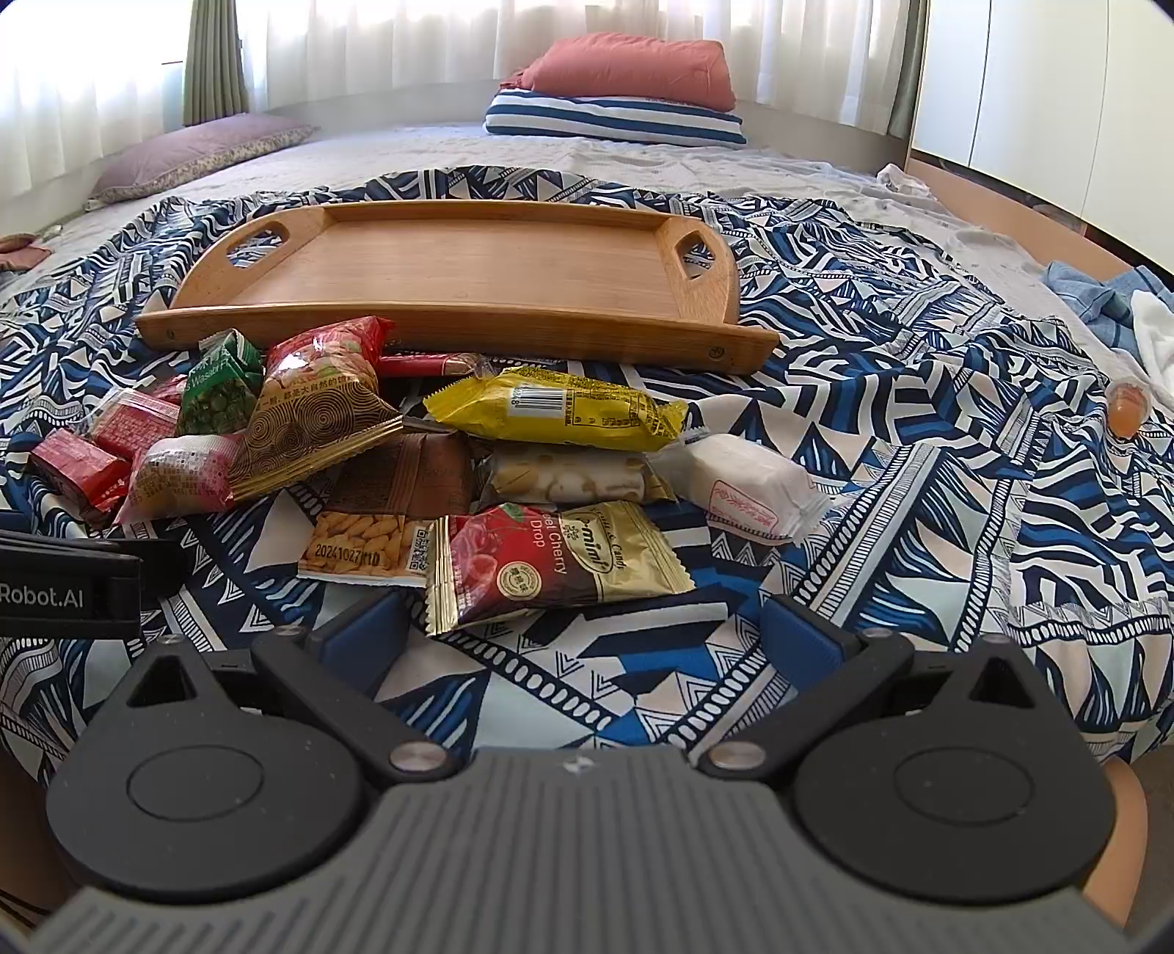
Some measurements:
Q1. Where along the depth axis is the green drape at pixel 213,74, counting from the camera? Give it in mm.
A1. roughly 1067mm

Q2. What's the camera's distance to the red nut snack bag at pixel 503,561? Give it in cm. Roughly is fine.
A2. roughly 14cm

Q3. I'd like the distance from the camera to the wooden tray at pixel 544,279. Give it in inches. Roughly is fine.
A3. roughly 13in

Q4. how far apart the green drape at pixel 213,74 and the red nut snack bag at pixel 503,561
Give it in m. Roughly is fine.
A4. roughly 1.91m

